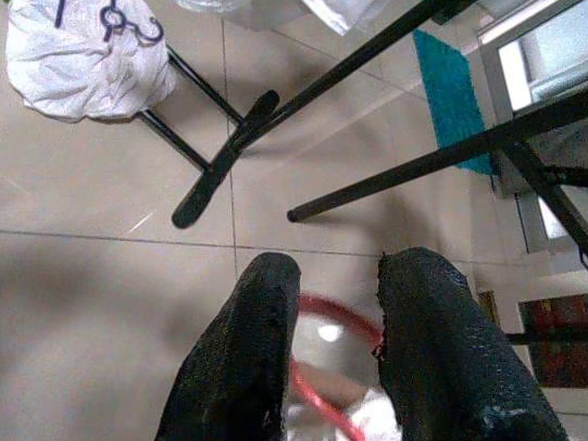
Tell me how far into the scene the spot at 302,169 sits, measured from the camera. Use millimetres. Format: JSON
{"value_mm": 1034}
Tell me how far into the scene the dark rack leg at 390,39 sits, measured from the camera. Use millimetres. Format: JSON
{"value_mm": 600}
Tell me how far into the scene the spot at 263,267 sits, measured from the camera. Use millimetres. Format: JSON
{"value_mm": 92}
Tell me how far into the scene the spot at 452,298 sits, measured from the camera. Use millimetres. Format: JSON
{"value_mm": 75}
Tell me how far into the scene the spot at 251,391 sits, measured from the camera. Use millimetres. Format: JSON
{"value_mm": 62}
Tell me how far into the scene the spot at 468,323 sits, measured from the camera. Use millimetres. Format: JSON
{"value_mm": 68}
